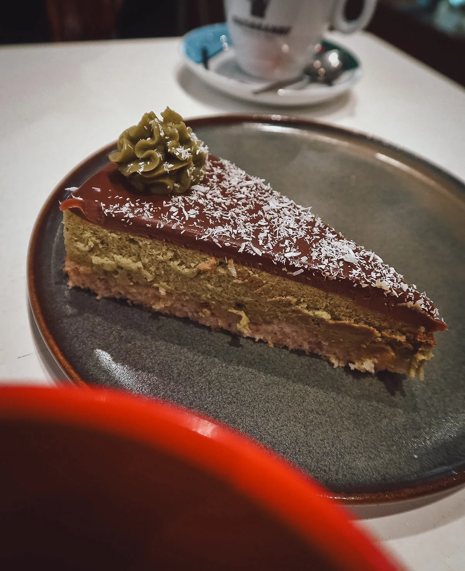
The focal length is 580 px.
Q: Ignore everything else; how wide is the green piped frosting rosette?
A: My estimate is 3 cm.
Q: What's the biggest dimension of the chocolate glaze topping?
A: It comes to about 12 cm.
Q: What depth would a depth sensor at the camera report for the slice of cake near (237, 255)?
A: Roughly 18 cm.
